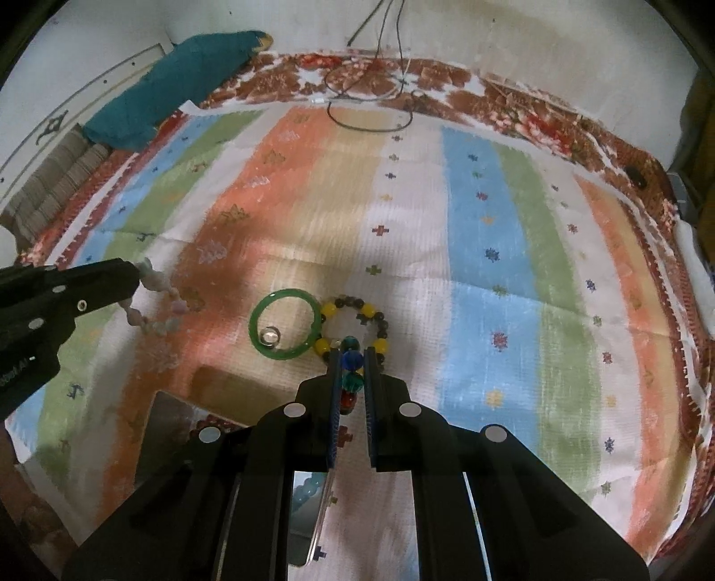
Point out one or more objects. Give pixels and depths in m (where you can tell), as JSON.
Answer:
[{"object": "pastel bead bracelet", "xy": [153, 305]}, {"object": "striped cloth", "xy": [491, 232], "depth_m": 0.326}, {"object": "dark-and-yellow bead bracelet", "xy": [362, 314]}, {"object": "green bangle", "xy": [285, 324]}]

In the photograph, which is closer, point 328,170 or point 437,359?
point 437,359

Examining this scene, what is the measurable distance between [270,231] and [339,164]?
159 millimetres

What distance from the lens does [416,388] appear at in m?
0.228

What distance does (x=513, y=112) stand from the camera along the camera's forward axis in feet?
1.726

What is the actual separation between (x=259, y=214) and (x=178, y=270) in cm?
12.4

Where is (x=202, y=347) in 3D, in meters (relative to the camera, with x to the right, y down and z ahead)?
(-0.151, 0.054, 0.235)

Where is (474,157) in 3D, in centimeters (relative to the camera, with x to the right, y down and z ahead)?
(21.3, -24.4, 42.1)

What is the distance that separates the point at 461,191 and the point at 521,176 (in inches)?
6.60

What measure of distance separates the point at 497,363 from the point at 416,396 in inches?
3.53

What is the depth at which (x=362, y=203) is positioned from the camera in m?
0.340

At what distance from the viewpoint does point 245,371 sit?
0.231 meters

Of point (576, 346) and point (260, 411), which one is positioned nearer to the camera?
point (260, 411)

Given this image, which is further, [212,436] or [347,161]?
[347,161]

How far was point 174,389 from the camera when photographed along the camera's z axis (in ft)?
0.687

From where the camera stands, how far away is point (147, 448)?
12.9 cm

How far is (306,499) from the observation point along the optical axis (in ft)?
0.572

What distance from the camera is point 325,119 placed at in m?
0.456
